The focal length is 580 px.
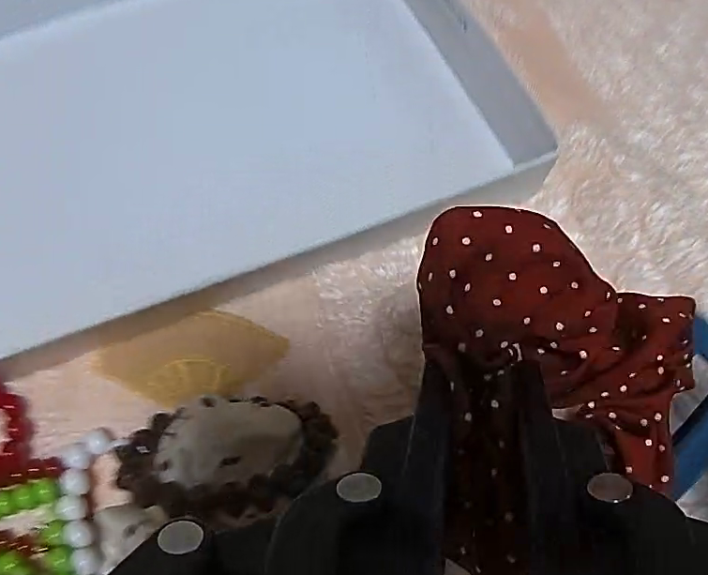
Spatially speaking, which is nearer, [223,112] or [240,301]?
[240,301]

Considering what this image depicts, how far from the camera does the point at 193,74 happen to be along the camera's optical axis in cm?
26.8

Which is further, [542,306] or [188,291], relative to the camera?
[188,291]

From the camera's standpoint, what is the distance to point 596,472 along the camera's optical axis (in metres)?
0.081

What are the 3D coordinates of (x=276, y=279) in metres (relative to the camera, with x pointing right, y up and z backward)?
(-0.030, 0.003, -0.221)

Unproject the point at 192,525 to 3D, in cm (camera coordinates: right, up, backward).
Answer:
(-2.5, -3.5, -7.9)

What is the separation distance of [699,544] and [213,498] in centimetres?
13.1

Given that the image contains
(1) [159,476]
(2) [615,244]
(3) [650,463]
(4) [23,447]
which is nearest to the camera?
(3) [650,463]

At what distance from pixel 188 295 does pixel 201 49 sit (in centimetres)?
14.8

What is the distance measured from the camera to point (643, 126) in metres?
0.289

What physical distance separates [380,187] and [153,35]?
0.154m

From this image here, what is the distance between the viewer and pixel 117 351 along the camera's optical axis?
0.210 meters

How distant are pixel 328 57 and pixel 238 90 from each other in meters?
0.051

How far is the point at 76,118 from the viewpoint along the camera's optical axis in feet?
0.823

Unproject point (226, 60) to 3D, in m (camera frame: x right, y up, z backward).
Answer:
(-0.069, 0.112, -0.274)

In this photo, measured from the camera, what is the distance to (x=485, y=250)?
12.2cm

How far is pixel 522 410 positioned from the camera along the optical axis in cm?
9.9

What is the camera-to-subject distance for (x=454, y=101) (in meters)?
0.279

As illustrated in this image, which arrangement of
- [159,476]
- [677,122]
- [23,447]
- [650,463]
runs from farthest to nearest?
[677,122]
[23,447]
[159,476]
[650,463]

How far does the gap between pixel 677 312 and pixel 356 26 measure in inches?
9.31

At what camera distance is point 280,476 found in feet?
0.547

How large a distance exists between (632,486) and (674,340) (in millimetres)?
70

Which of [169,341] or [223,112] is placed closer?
[169,341]
